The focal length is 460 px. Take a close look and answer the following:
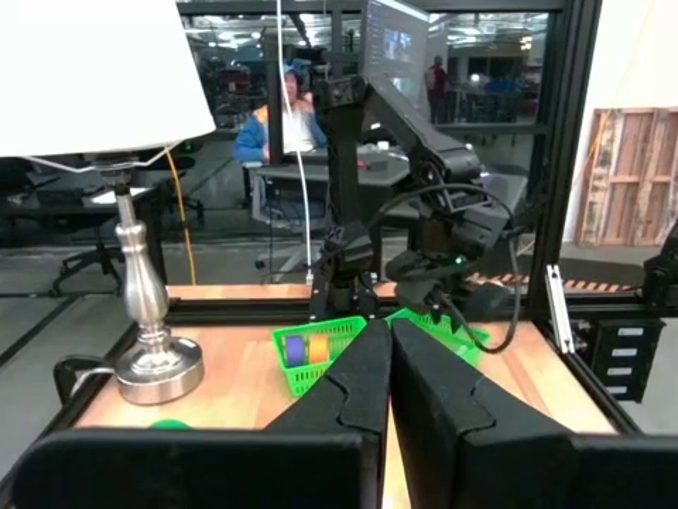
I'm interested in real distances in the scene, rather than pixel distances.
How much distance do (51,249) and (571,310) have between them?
381.8 centimetres

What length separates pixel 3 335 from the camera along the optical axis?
2.529 metres

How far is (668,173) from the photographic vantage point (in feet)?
11.440

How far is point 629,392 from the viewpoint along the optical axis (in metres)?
0.903

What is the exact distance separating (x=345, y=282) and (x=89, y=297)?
2730 mm

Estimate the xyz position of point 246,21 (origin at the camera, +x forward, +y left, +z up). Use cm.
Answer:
(345.0, 69.7, 175.0)

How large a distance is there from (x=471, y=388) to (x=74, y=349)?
277.4 centimetres

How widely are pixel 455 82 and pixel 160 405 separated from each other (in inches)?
137.24

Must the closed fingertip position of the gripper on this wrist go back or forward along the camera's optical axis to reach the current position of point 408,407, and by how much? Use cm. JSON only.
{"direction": "back", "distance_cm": 2.8}

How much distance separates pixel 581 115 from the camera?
0.728 meters

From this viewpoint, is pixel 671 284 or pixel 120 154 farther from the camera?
pixel 671 284

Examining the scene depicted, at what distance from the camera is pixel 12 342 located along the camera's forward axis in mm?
2463

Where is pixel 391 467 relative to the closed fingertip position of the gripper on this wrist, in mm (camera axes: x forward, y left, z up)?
(437, -53, -236)

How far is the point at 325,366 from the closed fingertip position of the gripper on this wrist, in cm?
55.7

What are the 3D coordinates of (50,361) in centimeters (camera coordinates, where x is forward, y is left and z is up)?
(230.8, 146.7, -54.2)

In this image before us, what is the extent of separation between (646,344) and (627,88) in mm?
3238

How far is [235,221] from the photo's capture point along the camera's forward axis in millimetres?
3880

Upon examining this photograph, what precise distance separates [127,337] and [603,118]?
12.169ft

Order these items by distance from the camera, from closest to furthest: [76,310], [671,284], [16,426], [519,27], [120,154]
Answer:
[120,154]
[671,284]
[16,426]
[76,310]
[519,27]

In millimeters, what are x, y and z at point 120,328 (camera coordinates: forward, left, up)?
(2602, 1245, -423)

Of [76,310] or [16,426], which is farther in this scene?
[76,310]

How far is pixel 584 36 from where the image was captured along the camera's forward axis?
0.692 m

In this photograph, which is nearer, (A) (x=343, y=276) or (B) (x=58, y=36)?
(B) (x=58, y=36)

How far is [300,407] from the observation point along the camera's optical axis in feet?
0.208

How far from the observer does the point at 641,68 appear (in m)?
3.300

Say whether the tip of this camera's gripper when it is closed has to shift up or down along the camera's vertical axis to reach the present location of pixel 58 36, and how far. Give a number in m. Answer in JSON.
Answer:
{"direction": "up", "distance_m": 0.239}

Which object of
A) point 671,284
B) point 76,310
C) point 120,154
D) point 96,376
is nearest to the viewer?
point 120,154
